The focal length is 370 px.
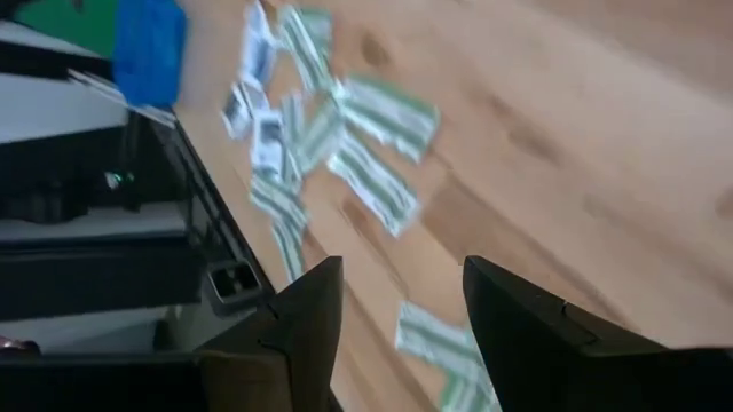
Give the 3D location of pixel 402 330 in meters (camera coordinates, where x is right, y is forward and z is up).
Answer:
(0.021, 0.258, -0.086)

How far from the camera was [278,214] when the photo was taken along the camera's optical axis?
1.167 ft

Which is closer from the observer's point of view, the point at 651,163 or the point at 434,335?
the point at 651,163

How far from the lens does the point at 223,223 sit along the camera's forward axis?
0.454 meters

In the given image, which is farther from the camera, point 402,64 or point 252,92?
point 252,92

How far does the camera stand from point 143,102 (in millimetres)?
520

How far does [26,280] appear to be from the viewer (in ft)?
7.942

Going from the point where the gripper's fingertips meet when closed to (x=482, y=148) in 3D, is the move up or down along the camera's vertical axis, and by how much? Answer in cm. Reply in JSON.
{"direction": "up", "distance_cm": 5.1}

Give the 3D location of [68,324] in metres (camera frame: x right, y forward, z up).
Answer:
(-2.516, 3.038, -0.976)

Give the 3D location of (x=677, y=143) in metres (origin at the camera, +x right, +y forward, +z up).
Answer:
(0.120, 0.145, 0.025)

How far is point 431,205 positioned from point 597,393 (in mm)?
181

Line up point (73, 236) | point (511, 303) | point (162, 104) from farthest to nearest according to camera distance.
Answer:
point (73, 236) → point (162, 104) → point (511, 303)

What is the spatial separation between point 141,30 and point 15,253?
2.740m

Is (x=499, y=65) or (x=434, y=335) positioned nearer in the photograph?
(x=499, y=65)

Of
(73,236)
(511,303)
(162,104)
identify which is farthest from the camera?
(73,236)

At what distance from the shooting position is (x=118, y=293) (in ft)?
9.296

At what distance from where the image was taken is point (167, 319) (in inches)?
141.88

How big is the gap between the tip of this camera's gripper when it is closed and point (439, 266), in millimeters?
128

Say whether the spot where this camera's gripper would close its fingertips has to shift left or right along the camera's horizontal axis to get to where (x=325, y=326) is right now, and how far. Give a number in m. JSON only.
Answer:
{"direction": "left", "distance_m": 0.021}

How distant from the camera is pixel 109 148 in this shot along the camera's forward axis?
2.285ft

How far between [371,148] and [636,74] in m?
0.158

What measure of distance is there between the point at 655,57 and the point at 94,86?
0.661 m

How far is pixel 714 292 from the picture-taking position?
0.463 feet

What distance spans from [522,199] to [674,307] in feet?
0.249

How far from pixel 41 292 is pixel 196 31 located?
2.987 m

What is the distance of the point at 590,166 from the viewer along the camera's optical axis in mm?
168

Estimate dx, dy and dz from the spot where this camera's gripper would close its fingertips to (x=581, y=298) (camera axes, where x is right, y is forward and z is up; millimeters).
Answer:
(88, 66, -25)
